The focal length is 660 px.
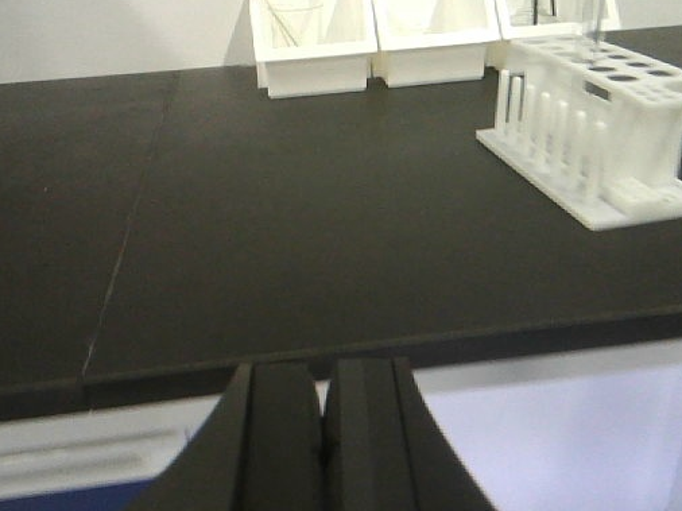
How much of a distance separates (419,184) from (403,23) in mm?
537

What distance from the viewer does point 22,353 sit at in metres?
0.415

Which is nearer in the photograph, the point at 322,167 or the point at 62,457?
the point at 62,457

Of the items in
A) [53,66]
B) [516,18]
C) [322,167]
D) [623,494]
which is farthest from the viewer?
[623,494]

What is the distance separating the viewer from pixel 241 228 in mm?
548

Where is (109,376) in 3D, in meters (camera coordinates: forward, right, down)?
(0.392, -0.137, 0.072)

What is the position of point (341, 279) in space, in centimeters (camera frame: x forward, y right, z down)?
(47.2, 0.0, 1.7)

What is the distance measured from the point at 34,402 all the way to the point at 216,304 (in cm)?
12.5

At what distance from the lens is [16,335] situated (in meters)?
0.432

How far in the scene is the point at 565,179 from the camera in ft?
1.876

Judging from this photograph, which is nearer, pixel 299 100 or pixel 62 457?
pixel 62 457

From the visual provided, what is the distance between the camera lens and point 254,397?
0.108m

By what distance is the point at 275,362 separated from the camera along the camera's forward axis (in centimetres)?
39.6

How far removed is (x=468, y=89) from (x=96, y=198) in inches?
19.17

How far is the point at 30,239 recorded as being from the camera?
54.9cm

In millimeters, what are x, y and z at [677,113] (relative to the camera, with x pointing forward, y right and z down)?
(528, 260, -110)

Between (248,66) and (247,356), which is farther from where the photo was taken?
(248,66)

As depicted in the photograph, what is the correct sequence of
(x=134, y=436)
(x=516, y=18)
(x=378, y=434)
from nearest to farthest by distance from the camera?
(x=378, y=434) → (x=134, y=436) → (x=516, y=18)

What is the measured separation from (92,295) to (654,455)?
91.9cm

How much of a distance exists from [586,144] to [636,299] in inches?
6.37

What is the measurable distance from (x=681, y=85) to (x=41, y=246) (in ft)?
1.689

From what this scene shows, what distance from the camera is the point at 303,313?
43.7 centimetres

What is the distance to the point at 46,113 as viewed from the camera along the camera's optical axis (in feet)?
2.814
